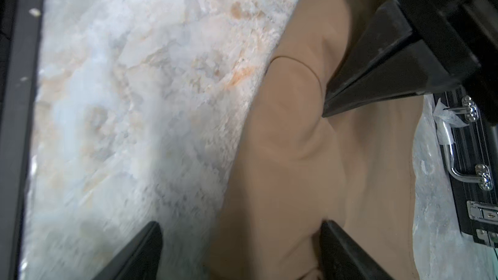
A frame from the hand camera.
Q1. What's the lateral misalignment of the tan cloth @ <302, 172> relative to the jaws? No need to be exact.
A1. Best guess: 4 cm right.

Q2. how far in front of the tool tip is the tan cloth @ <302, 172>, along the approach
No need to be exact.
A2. 3 cm from the fingertips.

